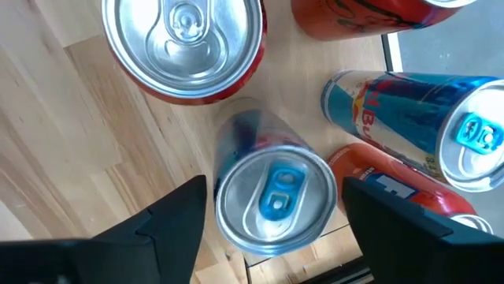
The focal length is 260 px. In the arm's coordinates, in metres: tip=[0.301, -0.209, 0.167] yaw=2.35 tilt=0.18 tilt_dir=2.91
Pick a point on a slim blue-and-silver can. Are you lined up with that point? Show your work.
Slim blue-and-silver can: at (271, 193)
Where the gripper would land: (281, 186)
Gap right in the image ≈ -0.005 m
Gap up in the image ≈ -0.001 m
Image right, in the arm's axes = (cos(yaw), sin(yaw)) = (cos(2.35), sin(2.35)) = (-0.703, 0.711)
Image up, in the arm's axes = (-sin(yaw), cos(yaw)) = (-0.711, -0.703)
Move = gap right × image right + gap up × image up = -0.005 × (-0.703, 0.711) + (-0.001) × (-0.711, -0.703) = (0.004, -0.003) m
New position = tip + move = (0.301, -0.209) + (0.004, -0.003) = (0.305, -0.212) m
Distance to move = √(0.004² + (-0.003)²) = 0.005 m
Lined up (within 0.02 m)? 0.005 < 0.02, so yes
